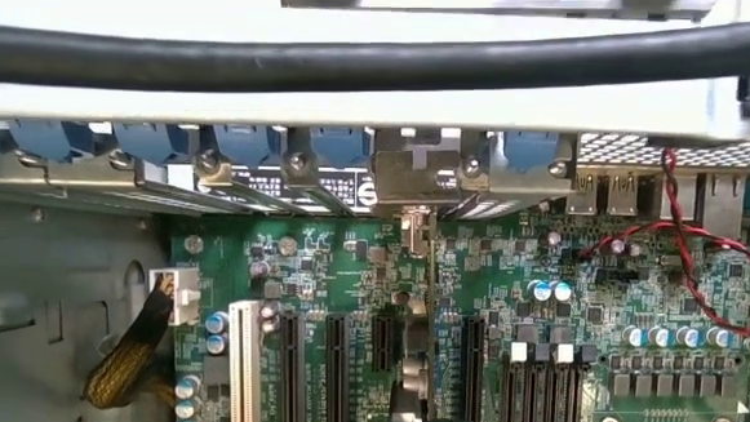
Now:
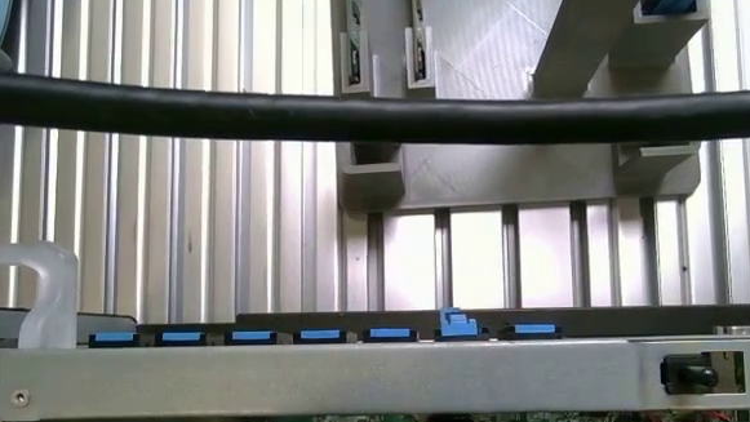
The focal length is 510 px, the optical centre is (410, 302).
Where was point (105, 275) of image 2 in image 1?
out of view
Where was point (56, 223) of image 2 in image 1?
out of view
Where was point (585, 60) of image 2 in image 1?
out of view
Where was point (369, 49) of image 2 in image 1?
out of view
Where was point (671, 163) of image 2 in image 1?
out of view
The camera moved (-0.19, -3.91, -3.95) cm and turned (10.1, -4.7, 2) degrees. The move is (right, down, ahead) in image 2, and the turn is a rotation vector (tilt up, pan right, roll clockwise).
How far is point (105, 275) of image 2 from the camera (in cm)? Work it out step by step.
In image 1: out of view, so can't triangulate
Estimated depth ≈ 29.9 cm
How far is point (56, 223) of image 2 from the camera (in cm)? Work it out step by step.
In image 1: out of view, so can't triangulate
Estimated depth ≈ 30.4 cm
